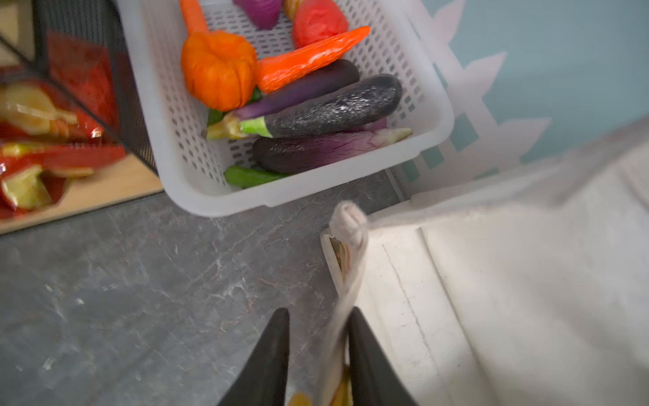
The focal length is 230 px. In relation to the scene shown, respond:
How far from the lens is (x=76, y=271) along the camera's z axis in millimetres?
217

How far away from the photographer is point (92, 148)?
0.175 m

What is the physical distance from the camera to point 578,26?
0.148m

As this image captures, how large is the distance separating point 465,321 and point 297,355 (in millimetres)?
187

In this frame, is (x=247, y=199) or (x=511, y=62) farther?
(x=511, y=62)

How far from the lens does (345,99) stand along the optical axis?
0.214 m

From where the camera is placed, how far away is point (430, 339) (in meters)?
0.248

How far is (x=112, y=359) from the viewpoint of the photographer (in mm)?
205

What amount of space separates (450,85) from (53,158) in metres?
0.344

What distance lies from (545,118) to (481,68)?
6.6cm

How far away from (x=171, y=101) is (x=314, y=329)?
243mm

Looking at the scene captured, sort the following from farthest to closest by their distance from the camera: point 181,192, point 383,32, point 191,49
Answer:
1. point 383,32
2. point 191,49
3. point 181,192

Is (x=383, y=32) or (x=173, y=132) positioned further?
(x=383, y=32)

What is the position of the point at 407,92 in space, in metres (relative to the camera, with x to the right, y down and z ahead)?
(0.102, -0.110, 0.261)

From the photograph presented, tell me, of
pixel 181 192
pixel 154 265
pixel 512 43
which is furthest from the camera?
pixel 154 265

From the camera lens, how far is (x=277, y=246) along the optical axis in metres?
0.260

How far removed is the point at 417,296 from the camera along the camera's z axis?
25.9cm

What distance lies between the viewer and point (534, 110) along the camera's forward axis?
18.0cm

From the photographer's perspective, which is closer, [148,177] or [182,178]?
[182,178]

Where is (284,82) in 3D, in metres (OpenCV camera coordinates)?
(-0.041, -0.126, 0.272)

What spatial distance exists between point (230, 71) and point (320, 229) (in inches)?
7.14

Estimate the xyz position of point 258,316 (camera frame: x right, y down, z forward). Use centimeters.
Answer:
(-6.3, 11.9, 23.7)

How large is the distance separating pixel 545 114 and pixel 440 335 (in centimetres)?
22.1
